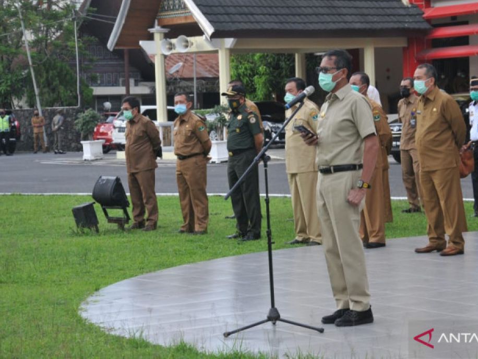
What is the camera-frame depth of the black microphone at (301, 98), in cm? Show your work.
Edges: (286, 108), (314, 87)
Real size parallel to the image plane ≈ 27.3 cm
Apparent size = √((314 - 286)² + (108 - 87)²) = 35 px
Focal length ≈ 1050 px
Depth = focal length · real size / apparent size = 1050 · 27.3 / 35 = 819.0 cm
